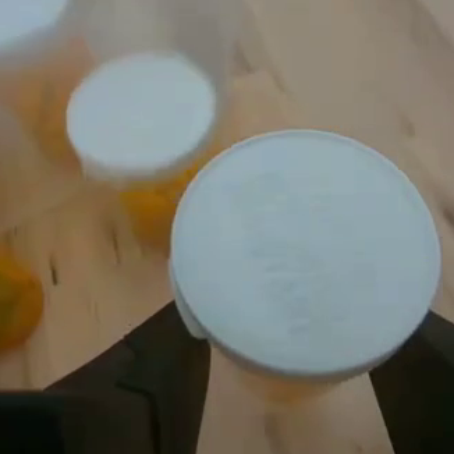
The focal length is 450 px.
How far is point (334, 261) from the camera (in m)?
0.075
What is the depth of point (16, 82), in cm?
14.9
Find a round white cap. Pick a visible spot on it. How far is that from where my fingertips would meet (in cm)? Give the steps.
Where the fingertips would meet: pixel (287, 299), depth ≈ 10.9 cm
Round white cap: pixel (141, 110), depth ≈ 13.2 cm
Forward = object depth - fingertip depth = 13.2 - 10.9 = 2.3 cm
Right of the fingertips ≈ -4.0 cm
Down from the fingertips ≈ -5.1 cm
Straight-line distance = √(forward² + right² + down²) = √(2.3² + (-4.0)² + (-5.1)²) = 6.9 cm
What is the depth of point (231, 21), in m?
0.242
